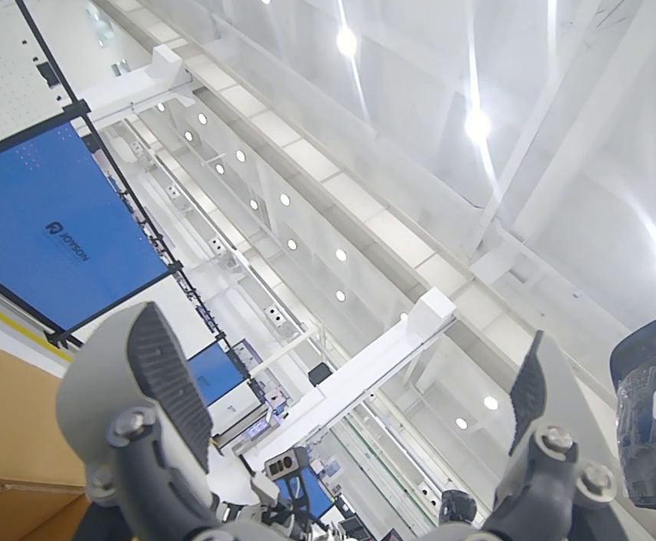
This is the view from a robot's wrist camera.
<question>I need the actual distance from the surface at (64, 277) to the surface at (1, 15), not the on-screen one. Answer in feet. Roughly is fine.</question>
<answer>5ft</answer>
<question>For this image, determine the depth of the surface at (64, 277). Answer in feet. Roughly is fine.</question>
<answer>8ft</answer>
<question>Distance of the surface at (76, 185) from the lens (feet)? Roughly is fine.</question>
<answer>7ft</answer>
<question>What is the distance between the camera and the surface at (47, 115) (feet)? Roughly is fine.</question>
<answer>6ft</answer>
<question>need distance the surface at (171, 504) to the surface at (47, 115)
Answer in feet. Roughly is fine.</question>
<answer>8ft</answer>
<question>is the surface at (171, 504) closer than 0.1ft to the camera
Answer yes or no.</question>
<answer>no</answer>
